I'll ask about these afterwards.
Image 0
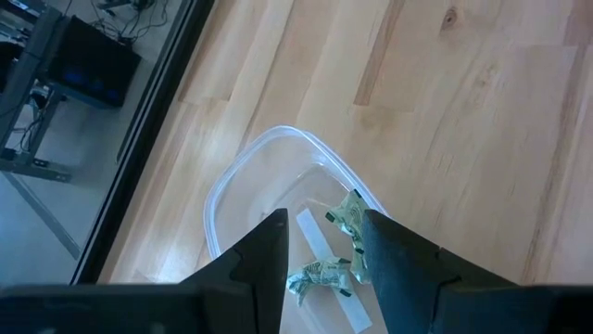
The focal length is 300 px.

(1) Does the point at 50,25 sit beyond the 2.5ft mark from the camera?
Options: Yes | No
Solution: Yes
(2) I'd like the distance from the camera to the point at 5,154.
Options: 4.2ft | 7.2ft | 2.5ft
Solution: 7.2ft
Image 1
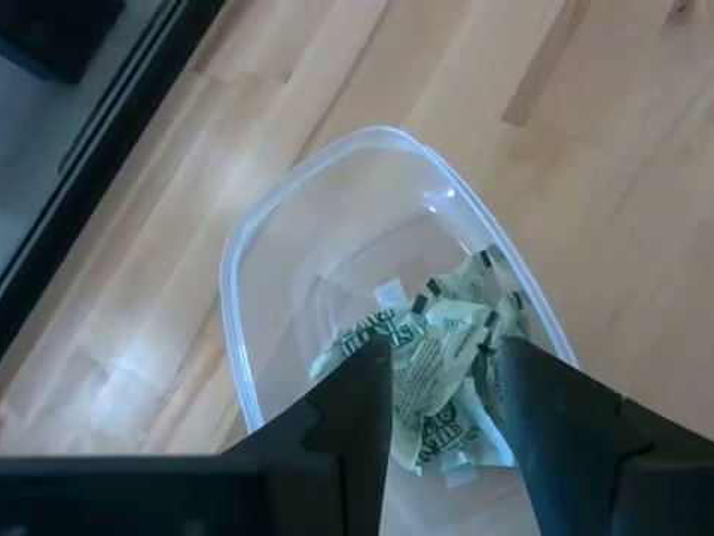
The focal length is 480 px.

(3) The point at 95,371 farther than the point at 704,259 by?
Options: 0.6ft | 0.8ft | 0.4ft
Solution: 0.4ft
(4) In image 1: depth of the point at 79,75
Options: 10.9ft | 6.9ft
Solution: 6.9ft
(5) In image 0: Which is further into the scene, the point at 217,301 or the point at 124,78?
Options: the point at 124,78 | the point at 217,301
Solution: the point at 124,78
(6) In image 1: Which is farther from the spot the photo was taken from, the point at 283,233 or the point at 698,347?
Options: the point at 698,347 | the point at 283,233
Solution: the point at 283,233
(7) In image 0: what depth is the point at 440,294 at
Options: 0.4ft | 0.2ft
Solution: 0.2ft
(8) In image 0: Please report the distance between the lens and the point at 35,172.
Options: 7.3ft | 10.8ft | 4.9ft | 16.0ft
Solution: 7.3ft
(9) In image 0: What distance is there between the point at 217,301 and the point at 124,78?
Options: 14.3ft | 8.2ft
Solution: 8.2ft
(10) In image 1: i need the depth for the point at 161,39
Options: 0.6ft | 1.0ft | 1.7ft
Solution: 1.0ft
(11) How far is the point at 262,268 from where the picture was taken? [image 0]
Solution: 0.2ft
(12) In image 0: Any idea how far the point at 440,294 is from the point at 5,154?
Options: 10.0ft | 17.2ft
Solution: 10.0ft
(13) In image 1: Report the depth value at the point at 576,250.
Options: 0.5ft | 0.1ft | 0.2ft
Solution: 0.5ft
